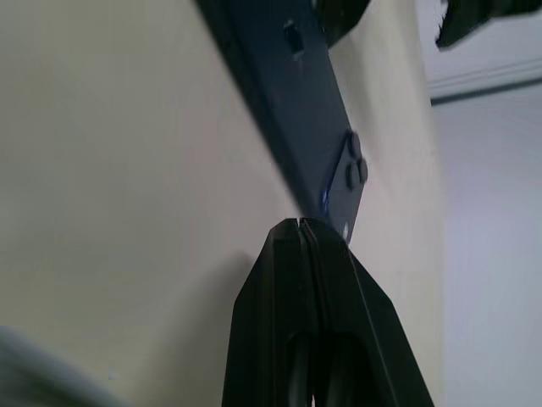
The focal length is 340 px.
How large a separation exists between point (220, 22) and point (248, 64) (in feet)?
0.05

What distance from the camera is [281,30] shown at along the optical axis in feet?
0.44

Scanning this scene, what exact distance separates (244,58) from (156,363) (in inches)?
3.61

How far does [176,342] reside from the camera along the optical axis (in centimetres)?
7.6

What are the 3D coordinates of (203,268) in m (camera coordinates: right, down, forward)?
(-0.016, 0.017, 0.087)

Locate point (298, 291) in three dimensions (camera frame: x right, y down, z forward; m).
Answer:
(0.006, 0.016, 0.063)

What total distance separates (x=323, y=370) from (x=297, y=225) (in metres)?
0.03

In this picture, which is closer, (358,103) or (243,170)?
(243,170)

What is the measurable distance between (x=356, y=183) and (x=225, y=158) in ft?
0.40

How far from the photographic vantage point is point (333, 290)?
62 millimetres

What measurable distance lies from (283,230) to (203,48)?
5.9cm

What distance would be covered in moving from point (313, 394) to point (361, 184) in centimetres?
16.9

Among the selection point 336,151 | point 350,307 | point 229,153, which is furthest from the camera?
point 336,151

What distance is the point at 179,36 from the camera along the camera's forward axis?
0.09 m

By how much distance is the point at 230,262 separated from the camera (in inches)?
3.83

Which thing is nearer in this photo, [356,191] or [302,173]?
[302,173]

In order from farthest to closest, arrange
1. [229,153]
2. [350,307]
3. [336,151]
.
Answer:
[336,151] > [229,153] > [350,307]

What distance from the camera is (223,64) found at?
0.345 ft

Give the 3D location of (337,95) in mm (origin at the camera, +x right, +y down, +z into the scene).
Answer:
(40, -61, 190)

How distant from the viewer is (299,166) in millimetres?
136

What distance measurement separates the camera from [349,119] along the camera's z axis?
218 mm

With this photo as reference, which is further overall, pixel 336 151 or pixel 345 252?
pixel 336 151

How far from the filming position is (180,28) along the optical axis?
0.09 meters
